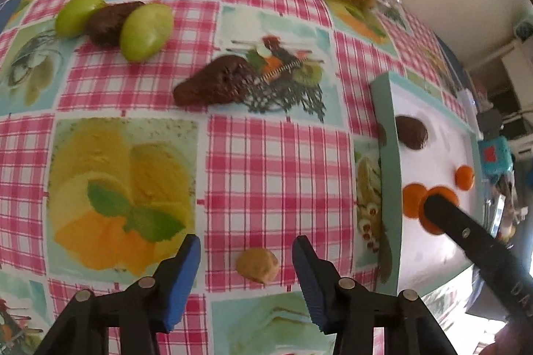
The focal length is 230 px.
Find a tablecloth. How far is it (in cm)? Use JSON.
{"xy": [277, 160], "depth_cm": 16.3}
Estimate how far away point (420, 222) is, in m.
0.121
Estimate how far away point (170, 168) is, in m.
0.143
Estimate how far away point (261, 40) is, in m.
0.174
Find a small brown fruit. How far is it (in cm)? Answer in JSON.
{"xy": [257, 266], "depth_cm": 12.9}
